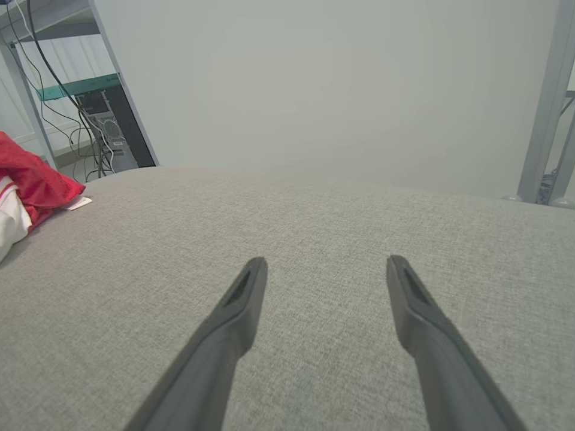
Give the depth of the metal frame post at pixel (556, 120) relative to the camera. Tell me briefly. 37.6 centimetres from the camera.
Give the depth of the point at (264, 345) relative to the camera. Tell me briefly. 14.0 centimetres from the camera.
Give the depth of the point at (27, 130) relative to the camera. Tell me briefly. 176.4 centimetres from the camera.
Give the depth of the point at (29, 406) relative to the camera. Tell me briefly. 14.0 centimetres from the camera.
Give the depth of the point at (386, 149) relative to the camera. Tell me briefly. 53.7 centimetres from the camera.
